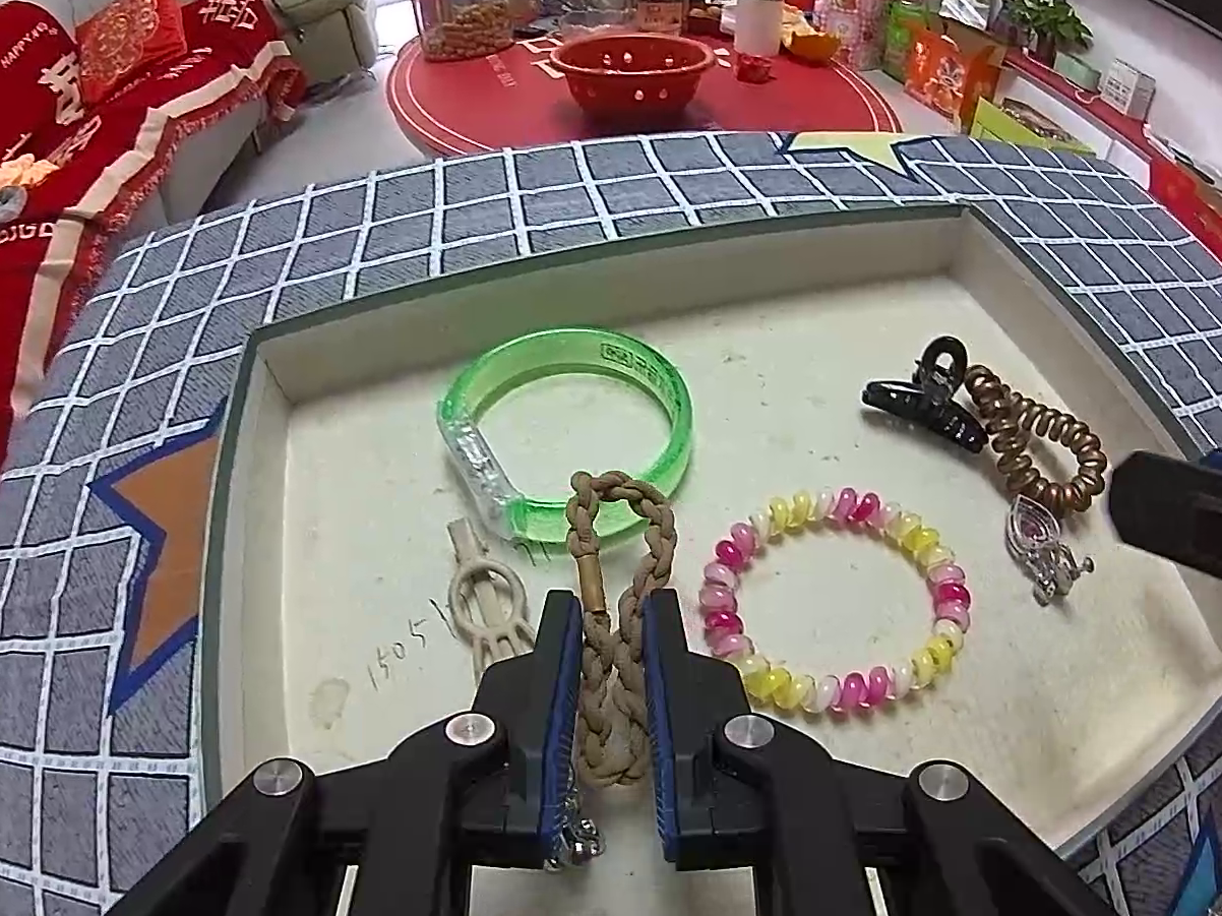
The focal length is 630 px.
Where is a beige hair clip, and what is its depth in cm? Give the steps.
Position in the image: (487, 618)
Endpoints: (447, 609), (517, 576)
Size in the image = √((517 - 447)² + (609 - 576)²) = 77 px
Actual size ≈ 2.0 cm
Depth = focal length · actual size / size in the image = 630 · 2.0 / 77 = 16.4 cm
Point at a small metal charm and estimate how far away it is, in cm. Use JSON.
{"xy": [578, 842], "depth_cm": 11.7}
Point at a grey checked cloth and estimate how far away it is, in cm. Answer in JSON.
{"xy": [101, 669], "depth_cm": 14.3}
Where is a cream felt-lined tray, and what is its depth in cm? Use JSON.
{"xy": [365, 466], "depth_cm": 18.7}
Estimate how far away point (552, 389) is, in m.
0.20
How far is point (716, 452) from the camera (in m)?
0.19
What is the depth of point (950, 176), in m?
0.32
